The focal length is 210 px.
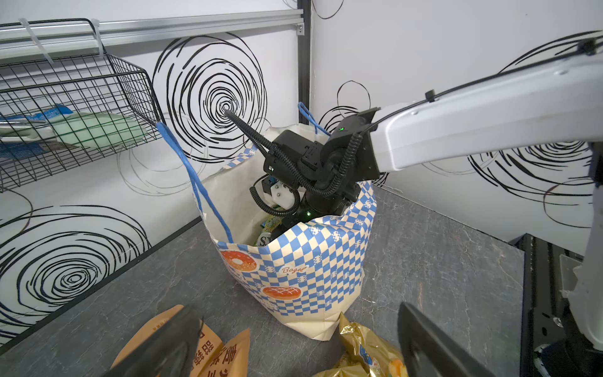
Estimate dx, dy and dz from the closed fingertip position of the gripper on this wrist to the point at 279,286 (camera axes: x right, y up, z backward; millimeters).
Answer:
(-24, -60, -168)

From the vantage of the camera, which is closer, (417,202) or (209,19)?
(209,19)

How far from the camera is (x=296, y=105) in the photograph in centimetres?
79.2

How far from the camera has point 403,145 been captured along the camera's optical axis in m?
0.212

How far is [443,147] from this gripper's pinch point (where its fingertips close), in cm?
19.6

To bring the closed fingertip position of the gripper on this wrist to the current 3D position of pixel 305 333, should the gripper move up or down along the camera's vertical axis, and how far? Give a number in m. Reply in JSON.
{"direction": "down", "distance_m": 0.178}

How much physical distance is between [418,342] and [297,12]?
2.494 feet

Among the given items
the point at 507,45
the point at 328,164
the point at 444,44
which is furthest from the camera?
the point at 444,44

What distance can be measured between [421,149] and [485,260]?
0.461 m

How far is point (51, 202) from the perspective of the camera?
1.296 ft

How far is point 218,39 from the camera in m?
0.498

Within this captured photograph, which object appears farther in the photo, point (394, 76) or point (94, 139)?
point (394, 76)

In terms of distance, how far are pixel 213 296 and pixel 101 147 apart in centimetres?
32.0

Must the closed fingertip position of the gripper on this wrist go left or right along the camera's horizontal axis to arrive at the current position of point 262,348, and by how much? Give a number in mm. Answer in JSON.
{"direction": "left", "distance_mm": 66}

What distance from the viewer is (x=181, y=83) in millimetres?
479

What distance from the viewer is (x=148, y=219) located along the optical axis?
0.537m

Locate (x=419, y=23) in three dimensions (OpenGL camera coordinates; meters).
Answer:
(0.277, 0.363, -0.484)

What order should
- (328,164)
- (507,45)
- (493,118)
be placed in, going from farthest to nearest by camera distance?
(507,45) > (328,164) > (493,118)

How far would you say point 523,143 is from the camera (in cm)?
17.3

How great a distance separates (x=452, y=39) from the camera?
0.459 meters

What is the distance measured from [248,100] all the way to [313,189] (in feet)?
1.523

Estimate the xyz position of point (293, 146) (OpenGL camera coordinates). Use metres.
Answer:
(-0.009, 0.058, -0.288)

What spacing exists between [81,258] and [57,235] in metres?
0.069

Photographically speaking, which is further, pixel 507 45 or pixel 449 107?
pixel 507 45

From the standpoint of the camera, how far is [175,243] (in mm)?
541

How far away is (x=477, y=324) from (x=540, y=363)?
8.2 cm

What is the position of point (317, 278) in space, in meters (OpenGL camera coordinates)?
(0.023, -0.103, -0.267)
